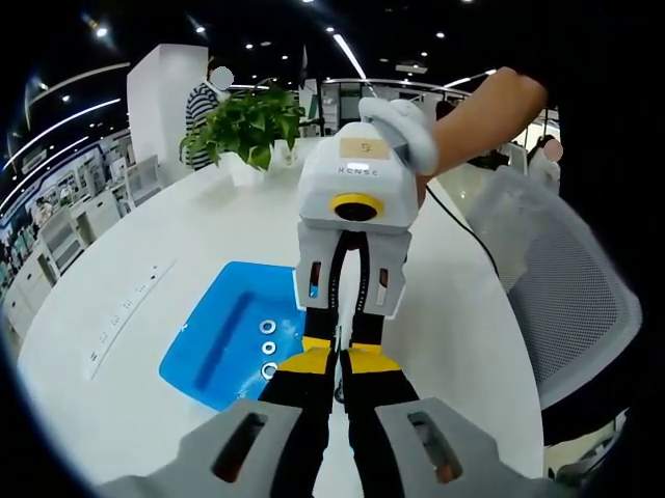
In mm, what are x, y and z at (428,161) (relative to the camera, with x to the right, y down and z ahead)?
(52, -50, 110)

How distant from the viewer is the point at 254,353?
0.668 ft

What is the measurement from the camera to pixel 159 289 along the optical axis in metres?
0.275

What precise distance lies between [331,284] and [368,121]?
0.114 metres

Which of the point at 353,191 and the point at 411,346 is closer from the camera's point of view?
the point at 353,191

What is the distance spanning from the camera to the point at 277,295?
26.2 cm

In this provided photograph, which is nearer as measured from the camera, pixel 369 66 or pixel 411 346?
pixel 411 346

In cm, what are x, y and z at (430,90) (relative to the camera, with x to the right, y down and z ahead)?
(246.2, -418.4, 425.6)

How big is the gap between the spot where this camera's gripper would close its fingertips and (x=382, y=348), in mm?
116

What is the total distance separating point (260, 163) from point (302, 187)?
53.3 cm

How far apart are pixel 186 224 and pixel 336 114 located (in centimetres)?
604.3

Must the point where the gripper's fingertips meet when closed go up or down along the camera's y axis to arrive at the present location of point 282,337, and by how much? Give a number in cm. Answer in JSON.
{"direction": "down", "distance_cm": 3.8}

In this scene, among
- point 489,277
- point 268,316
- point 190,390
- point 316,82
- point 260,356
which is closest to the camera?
point 190,390

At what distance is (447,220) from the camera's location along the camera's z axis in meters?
0.436

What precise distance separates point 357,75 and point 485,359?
20.866 feet

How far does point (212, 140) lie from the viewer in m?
0.491

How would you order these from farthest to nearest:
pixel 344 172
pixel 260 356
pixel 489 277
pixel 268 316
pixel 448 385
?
pixel 489 277
pixel 268 316
pixel 260 356
pixel 448 385
pixel 344 172

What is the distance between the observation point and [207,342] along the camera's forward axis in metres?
0.195

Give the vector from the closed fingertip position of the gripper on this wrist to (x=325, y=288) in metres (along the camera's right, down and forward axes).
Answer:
(-0.012, -0.030, 0.040)

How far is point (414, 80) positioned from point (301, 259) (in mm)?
6339

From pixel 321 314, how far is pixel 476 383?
0.180 meters

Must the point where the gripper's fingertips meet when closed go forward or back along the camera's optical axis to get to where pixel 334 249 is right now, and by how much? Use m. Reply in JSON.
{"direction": "forward", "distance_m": 0.045}

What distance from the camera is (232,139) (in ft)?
1.617

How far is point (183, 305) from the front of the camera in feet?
0.834

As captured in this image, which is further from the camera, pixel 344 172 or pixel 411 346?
pixel 411 346

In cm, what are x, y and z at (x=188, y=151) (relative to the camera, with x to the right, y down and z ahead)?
(-40.5, -26.7, 45.5)

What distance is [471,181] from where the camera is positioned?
126.84 inches
